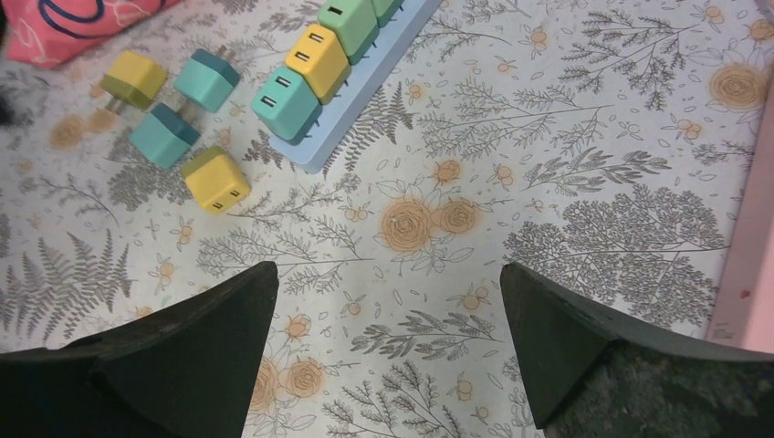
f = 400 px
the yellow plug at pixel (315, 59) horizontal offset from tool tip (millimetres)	left: 54
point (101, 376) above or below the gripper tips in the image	below
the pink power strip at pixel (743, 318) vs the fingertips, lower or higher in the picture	lower
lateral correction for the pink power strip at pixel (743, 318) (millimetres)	right: 211
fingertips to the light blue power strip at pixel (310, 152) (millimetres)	196
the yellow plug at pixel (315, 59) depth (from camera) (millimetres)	286
